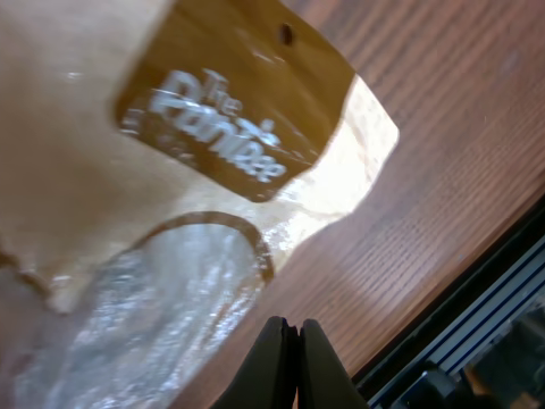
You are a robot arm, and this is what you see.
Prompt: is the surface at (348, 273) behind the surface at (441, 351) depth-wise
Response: No

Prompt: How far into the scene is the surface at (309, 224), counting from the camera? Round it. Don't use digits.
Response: Seven inches

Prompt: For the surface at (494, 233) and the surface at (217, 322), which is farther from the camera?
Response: The surface at (494, 233)

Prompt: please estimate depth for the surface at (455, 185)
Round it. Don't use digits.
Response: Eight inches

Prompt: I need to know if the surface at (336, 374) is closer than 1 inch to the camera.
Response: No

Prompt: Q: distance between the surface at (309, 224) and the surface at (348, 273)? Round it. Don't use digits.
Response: Two inches

